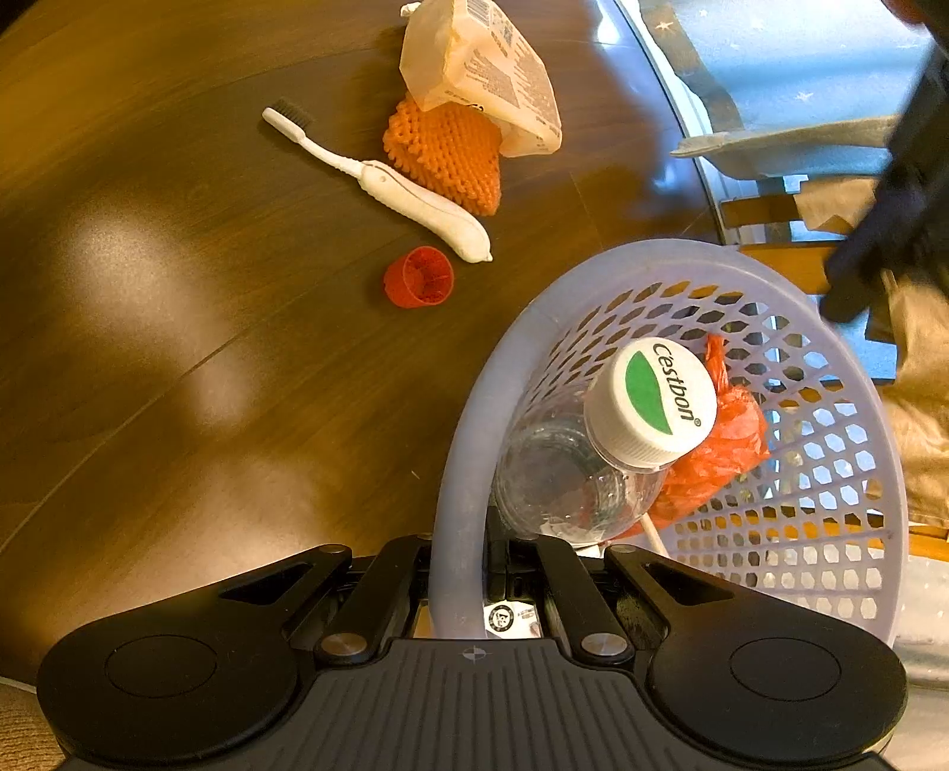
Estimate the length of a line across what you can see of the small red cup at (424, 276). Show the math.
Physical span ~ 4.7 cm
Edges: (382, 283), (453, 272)
Apparent span = sqrt((453 - 382)**2 + (283 - 272)**2) = 72 px
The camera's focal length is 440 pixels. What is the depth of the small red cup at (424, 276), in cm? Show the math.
Depth = focal length * physical span / apparent span = 440 * 4.7 / 72 = 28.7 cm
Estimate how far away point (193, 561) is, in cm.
20.5
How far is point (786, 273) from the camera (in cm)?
34.3
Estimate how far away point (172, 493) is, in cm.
19.8
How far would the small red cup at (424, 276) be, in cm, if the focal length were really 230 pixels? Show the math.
Depth = focal length * physical span / apparent span = 230 * 4.7 / 72 = 15.0 cm
